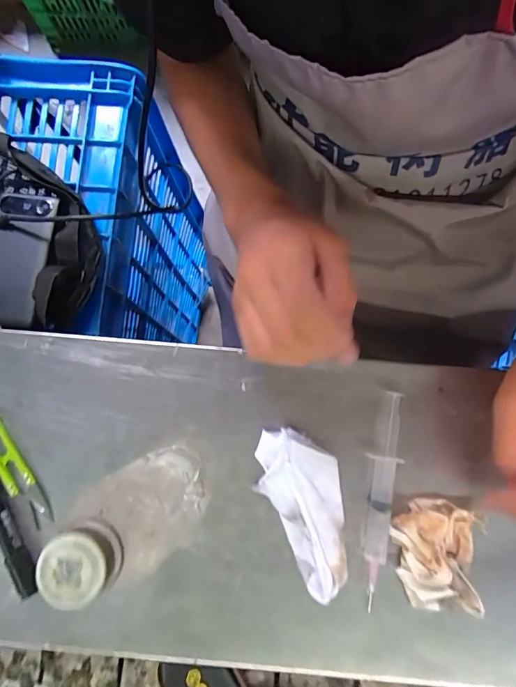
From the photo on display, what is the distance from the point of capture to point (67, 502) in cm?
33.5

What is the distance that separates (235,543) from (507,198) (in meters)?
0.379

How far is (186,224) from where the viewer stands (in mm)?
824

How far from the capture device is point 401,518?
320 mm

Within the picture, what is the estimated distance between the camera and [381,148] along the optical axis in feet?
1.059

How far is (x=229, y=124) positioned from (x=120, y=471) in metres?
0.316

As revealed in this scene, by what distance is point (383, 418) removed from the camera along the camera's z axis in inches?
13.81

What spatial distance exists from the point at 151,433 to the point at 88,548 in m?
0.176

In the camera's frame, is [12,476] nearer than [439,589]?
No

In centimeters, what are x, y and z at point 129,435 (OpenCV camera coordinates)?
(-10.7, 7.7, 34.6)

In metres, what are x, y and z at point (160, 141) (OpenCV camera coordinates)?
(-0.139, -0.287, 0.587)

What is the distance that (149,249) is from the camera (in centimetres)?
62.7

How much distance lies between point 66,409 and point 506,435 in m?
0.340

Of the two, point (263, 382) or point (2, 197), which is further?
point (2, 197)

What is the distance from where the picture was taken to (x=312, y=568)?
0.324 meters

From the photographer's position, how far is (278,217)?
0.281m

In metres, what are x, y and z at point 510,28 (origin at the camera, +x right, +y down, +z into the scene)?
(0.121, -0.151, 0.198)

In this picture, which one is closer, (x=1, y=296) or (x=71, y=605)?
(x=71, y=605)

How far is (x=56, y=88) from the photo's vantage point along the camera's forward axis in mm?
506

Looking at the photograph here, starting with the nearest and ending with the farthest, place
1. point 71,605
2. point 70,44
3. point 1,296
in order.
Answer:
1. point 71,605
2. point 1,296
3. point 70,44

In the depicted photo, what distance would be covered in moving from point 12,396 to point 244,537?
227 mm

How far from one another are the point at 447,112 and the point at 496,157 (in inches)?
5.62

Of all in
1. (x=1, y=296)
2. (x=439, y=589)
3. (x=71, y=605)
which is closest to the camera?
(x=71, y=605)
